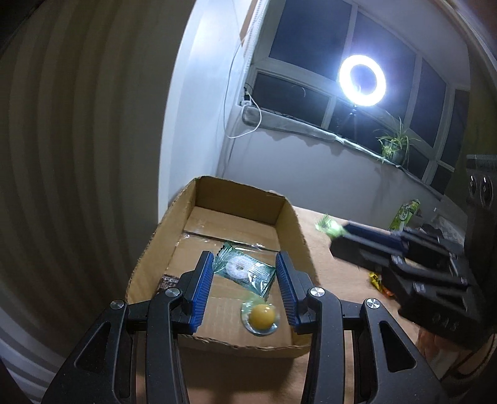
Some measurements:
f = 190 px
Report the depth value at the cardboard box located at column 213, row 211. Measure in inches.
It's about 13.3 inches away.
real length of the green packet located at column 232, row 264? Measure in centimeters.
My estimate is 3.9 centimeters.
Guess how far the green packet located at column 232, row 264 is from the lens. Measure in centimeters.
11.5 centimeters.
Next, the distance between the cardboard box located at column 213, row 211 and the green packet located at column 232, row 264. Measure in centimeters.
I get 22.9 centimeters.
